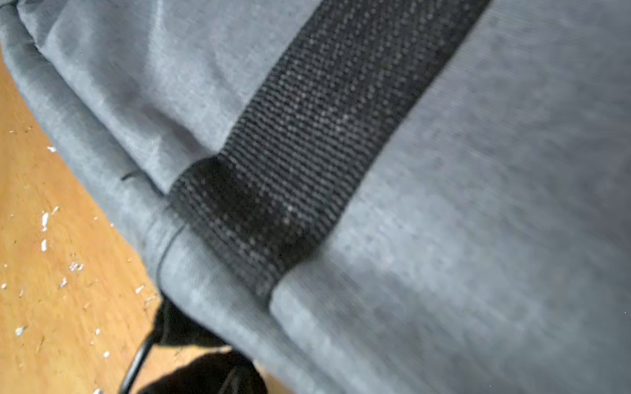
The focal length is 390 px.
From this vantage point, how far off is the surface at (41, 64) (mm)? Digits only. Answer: 138
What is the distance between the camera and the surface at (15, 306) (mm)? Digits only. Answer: 193
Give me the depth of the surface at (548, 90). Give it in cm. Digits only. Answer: 7.2
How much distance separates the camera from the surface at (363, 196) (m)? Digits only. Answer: 0.078
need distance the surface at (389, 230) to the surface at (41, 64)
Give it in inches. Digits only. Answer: 5.7
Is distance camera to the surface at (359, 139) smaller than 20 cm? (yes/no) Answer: yes
